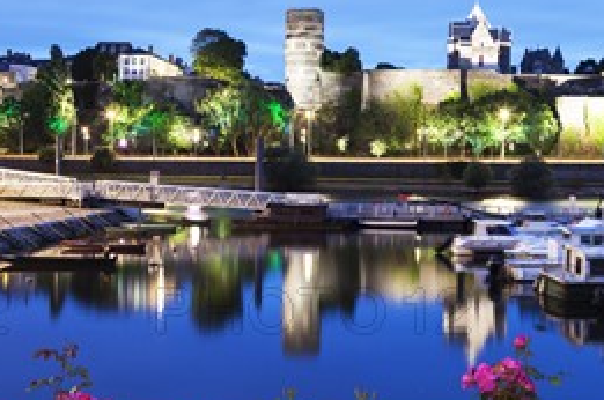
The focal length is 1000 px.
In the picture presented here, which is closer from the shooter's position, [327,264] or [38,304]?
[38,304]

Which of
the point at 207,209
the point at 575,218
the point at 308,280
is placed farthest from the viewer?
the point at 207,209

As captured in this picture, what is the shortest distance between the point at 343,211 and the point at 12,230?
64.8ft

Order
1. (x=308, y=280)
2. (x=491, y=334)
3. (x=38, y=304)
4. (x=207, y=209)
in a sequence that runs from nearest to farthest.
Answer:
1. (x=491, y=334)
2. (x=38, y=304)
3. (x=308, y=280)
4. (x=207, y=209)

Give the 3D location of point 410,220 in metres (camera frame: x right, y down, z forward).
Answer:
(5.78, 1.11, 52.44)

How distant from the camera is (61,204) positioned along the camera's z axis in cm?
6066

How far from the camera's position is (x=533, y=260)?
1257 inches

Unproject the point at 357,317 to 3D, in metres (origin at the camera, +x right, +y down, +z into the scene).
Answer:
(1.52, 3.19, 26.91)

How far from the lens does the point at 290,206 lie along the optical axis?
5407 cm

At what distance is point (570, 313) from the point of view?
1027 inches

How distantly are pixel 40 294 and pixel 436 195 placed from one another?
1958 inches

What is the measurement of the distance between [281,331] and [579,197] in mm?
52744

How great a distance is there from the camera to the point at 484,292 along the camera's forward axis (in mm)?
30599

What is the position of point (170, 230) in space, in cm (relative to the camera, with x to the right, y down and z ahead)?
(-667, 154, 5173)

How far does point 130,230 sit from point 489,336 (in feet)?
98.0

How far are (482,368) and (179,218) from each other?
56012mm

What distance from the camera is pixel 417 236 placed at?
48847mm

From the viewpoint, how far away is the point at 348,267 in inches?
1478

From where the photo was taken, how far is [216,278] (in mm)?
34409

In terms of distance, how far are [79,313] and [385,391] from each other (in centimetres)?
1164

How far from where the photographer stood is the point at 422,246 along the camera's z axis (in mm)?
44391

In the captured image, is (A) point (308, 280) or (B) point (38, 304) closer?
(B) point (38, 304)

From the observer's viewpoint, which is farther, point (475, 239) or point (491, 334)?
point (475, 239)
